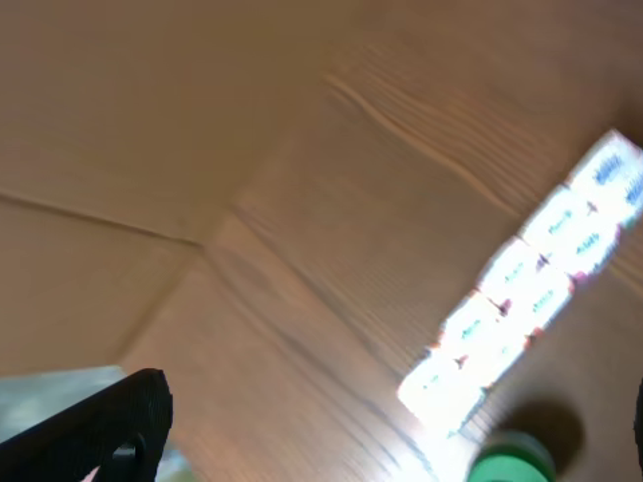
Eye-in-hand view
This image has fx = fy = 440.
Question: After going 400mm forward, am I still short of the beige board at (51, 280)? Reply YES or NO.
Answer: NO.

Question: lateral offset of the beige board at (51, 280) from the gripper fingers?
Answer: The lateral shift required before the jaws line up with the beige board at (51, 280) is 307mm left.

